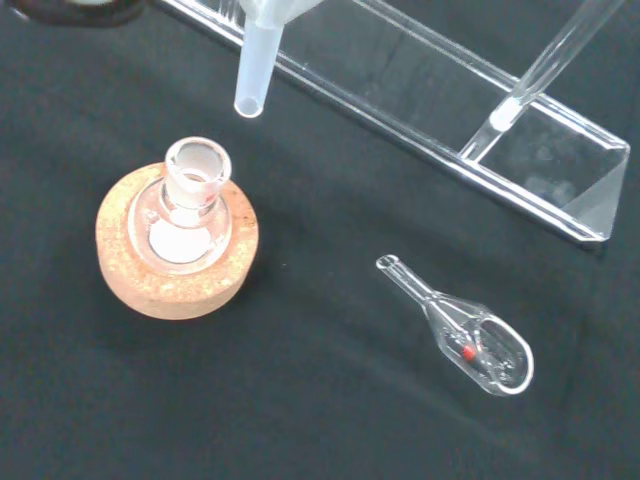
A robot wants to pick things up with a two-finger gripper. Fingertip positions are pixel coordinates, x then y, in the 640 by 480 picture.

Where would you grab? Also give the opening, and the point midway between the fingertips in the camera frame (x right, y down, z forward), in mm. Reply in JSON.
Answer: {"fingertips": [[141, 165], [249, 193]], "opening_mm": 50, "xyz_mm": [-58, -28, 280]}

